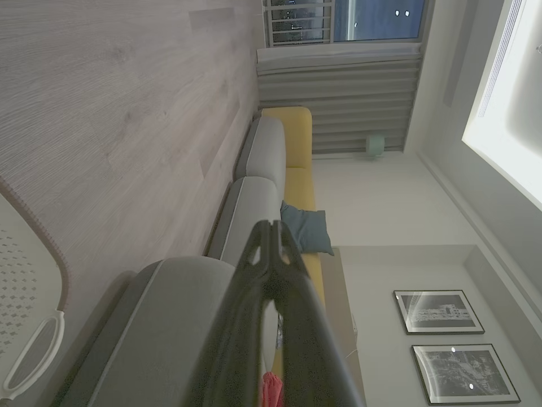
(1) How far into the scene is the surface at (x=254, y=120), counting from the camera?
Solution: around 9.7 feet
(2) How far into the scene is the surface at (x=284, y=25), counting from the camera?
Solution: around 10.8 feet
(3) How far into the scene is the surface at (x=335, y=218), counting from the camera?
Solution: around 9.4 feet
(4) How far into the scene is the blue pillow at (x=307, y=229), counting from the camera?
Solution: around 7.1 feet
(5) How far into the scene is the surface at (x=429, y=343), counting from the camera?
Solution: around 6.9 feet
